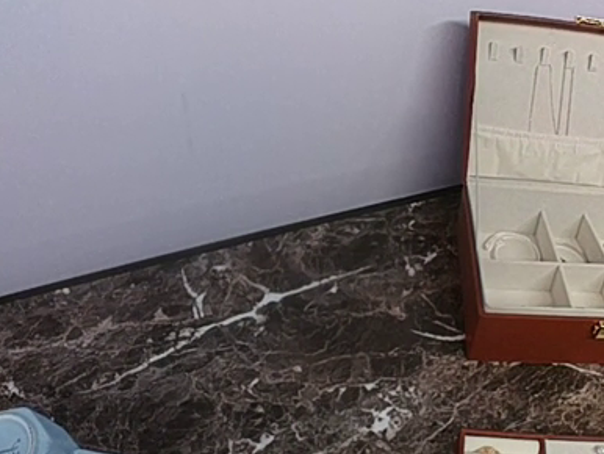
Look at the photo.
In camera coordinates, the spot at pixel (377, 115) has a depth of 55 cm.
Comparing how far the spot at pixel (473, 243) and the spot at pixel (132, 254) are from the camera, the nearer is the spot at pixel (473, 243).
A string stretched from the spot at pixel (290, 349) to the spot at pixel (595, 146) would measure 36 cm.
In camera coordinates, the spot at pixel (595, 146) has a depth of 49 cm.
